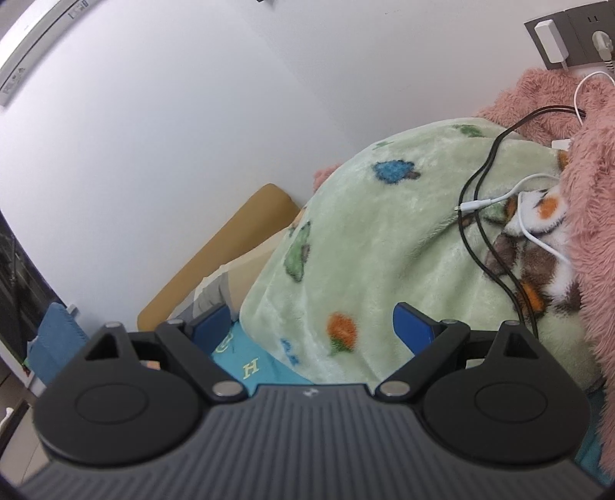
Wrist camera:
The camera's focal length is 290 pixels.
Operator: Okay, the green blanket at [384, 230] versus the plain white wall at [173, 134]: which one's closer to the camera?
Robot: The green blanket
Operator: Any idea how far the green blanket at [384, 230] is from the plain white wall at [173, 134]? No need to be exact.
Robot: Approx. 42 inches
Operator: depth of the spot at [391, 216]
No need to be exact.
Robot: Approx. 11 inches
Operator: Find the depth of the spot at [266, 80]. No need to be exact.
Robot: Approx. 42 inches
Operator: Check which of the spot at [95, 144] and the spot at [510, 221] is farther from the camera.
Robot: The spot at [95, 144]
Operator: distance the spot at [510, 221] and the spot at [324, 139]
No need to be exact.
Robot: Approx. 42 inches
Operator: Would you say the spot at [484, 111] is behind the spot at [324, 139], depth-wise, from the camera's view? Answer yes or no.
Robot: No
